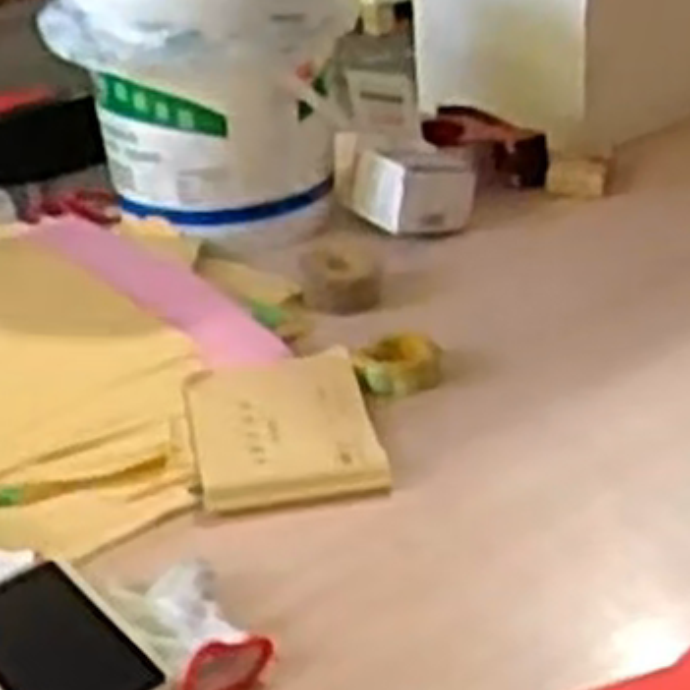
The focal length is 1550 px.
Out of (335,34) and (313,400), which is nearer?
(313,400)

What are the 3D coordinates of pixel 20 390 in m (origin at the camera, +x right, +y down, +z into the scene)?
(-0.248, 0.035, 1.199)

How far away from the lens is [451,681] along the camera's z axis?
0.900 meters

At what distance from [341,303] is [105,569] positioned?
440mm

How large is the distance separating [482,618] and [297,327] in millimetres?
389

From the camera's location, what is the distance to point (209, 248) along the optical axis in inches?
55.79

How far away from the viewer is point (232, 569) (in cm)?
97.1

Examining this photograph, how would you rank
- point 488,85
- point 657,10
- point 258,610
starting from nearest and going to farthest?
point 258,610 → point 488,85 → point 657,10

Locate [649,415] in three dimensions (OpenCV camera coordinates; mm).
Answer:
(233, 54, 1178)

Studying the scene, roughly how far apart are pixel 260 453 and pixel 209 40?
0.423m

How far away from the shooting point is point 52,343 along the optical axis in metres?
1.252

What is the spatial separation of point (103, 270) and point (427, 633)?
55.0cm

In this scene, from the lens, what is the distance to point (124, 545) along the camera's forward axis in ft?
3.326

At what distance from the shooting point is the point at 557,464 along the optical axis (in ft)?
3.668

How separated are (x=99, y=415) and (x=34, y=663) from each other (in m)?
0.300

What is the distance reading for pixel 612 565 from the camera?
100.3 cm

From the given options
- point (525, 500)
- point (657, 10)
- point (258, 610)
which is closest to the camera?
point (258, 610)

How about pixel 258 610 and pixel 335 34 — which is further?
pixel 335 34

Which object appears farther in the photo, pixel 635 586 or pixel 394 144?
pixel 394 144

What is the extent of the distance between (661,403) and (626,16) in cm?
82.1

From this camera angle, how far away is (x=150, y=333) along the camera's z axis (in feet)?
4.124

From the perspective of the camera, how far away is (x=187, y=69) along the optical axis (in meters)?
1.368

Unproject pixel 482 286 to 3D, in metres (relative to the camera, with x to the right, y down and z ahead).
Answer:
(0.122, -0.052, 1.370)
